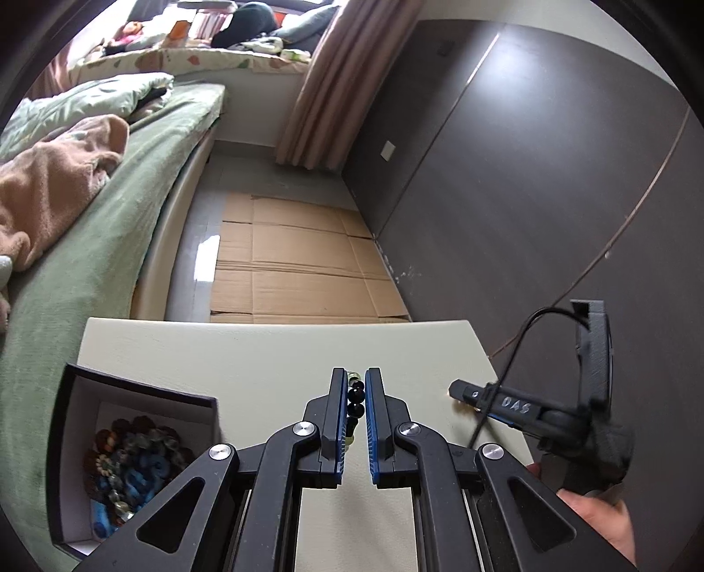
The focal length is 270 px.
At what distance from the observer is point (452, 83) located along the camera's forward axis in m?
0.73

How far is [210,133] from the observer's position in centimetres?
86.9

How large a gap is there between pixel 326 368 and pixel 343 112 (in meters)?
1.47

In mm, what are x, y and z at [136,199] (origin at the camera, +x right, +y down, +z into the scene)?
(-313, -153, 272)

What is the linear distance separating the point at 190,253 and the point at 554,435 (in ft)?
3.21

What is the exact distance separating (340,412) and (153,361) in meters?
0.17

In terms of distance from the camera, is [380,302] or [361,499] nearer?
[361,499]

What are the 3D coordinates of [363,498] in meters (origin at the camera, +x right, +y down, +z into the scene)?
(0.007, 0.144, 0.166)

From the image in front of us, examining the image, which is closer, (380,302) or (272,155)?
(380,302)

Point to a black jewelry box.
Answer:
(71, 440)

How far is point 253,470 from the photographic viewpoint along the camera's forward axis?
0.202 ft

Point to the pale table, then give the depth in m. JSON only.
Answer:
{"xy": [247, 352], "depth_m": 0.206}

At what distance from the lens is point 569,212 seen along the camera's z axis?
0.46 meters

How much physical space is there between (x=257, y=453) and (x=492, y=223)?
0.79m

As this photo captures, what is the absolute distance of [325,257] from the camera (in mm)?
1024

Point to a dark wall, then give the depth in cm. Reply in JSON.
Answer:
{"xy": [528, 176], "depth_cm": 54.7}

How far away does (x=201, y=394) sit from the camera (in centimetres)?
16.9

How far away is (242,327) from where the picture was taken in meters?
0.22

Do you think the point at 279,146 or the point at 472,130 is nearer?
the point at 472,130

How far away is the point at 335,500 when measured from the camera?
0.519 ft
